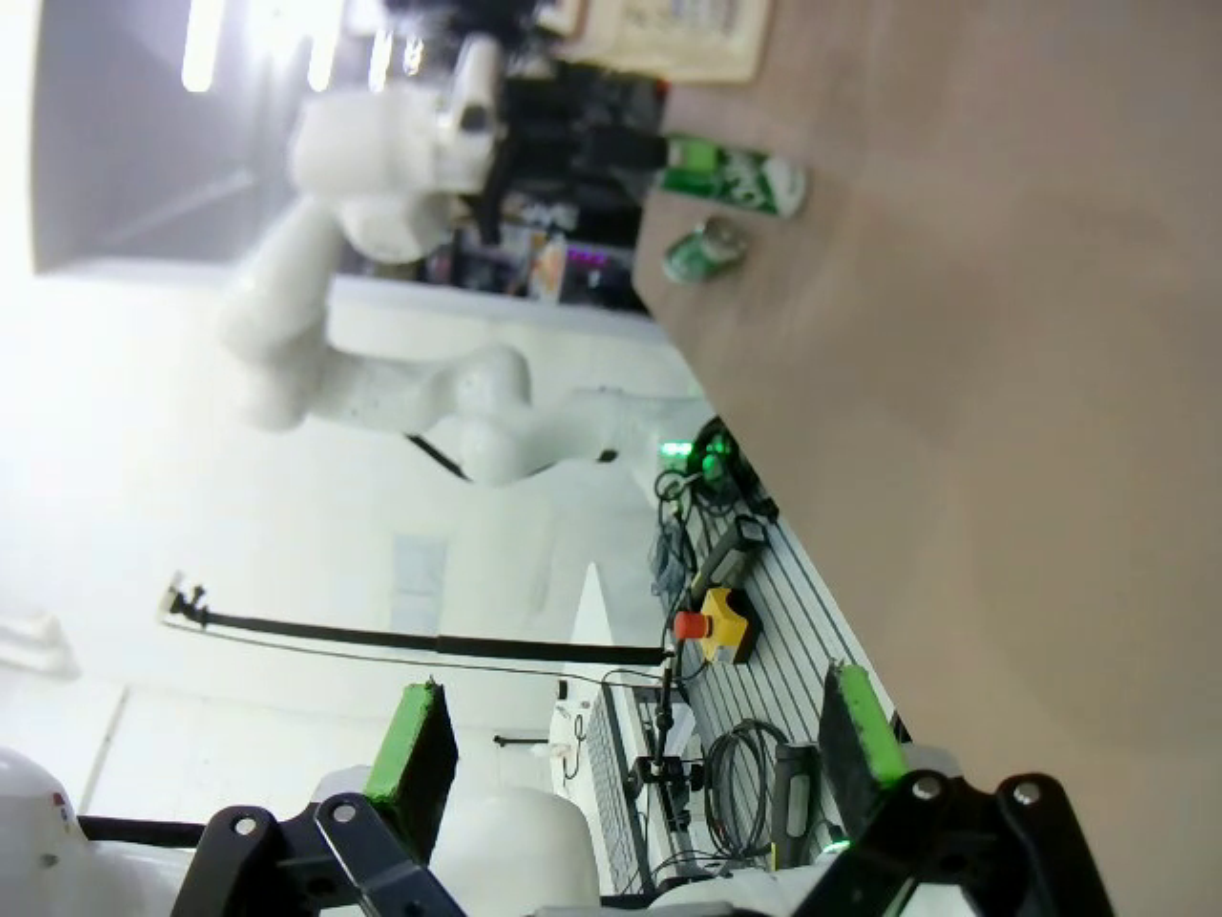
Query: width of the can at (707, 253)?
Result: about 5.2 cm
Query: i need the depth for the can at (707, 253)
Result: about 71.2 cm
